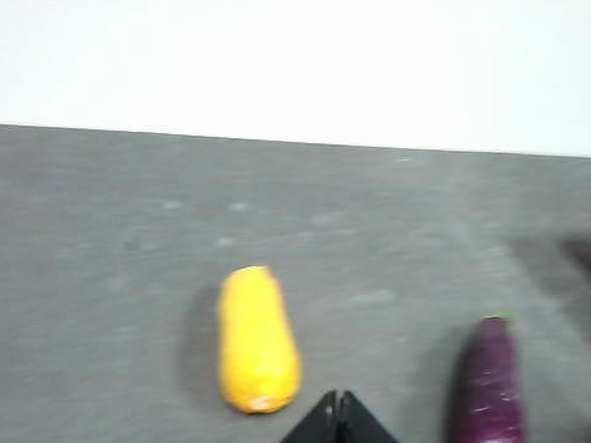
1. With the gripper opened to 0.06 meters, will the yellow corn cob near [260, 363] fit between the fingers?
Yes.
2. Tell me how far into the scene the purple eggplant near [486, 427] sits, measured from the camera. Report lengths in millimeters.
301 millimeters.
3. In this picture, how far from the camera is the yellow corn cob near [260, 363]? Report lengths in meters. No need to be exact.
0.32 meters.
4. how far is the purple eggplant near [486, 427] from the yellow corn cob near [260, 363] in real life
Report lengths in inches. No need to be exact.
5 inches.
